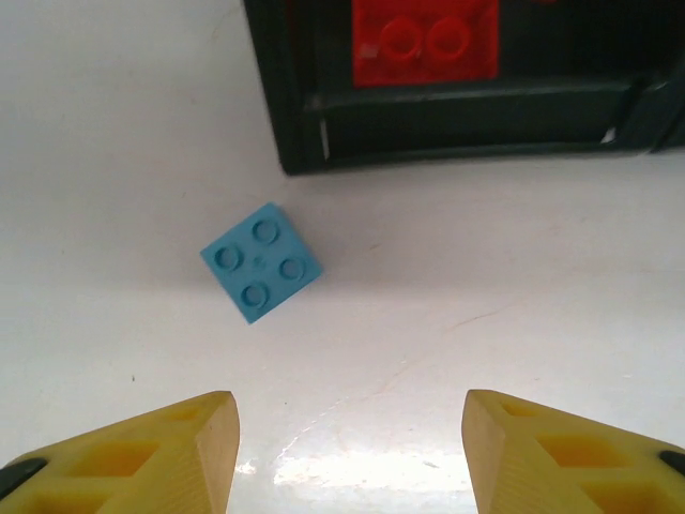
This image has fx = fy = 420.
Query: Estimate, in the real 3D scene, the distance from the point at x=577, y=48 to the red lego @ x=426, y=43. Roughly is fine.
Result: 6 cm
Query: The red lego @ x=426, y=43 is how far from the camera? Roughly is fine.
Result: 14 cm
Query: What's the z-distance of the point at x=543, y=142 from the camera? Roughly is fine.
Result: 13 cm
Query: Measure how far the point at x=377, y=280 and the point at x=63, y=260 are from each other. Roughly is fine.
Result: 13 cm
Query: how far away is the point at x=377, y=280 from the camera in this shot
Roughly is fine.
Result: 16 cm
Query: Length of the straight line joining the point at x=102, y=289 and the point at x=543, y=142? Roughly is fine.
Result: 17 cm
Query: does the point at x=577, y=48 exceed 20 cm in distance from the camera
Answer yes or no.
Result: no
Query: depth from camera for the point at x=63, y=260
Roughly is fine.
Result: 17 cm
